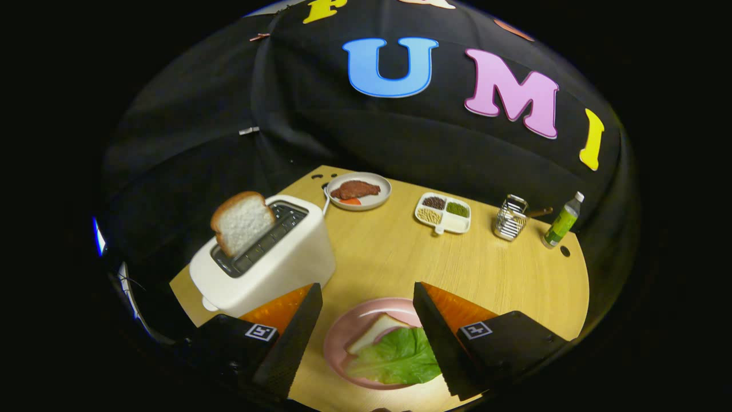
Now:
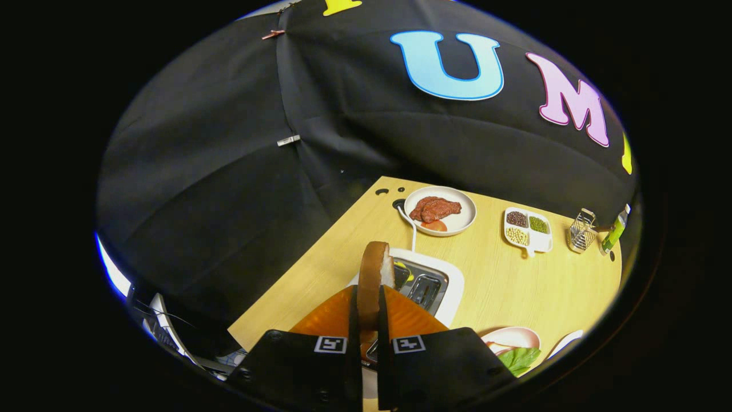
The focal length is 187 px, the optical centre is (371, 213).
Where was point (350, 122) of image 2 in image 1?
[300, 117]
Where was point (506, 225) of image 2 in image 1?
[420, 206]
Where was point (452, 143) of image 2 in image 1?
[381, 136]
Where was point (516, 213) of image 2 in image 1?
[434, 198]
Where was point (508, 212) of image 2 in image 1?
[425, 196]
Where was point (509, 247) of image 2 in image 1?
[419, 225]
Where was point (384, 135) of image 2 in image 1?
[326, 129]
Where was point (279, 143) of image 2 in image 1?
[240, 132]
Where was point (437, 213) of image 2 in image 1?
[355, 192]
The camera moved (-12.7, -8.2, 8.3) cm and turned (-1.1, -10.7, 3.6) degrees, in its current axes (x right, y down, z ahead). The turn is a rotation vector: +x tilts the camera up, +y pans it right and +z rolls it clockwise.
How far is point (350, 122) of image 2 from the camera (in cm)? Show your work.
Same point in image 1: (300, 117)
Lens distortion: too large to triangulate
Estimated depth ≈ 63.3 cm
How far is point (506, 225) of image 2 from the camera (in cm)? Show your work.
Same point in image 1: (420, 206)
Lens distortion: too large to triangulate
Estimated depth ≈ 41.0 cm
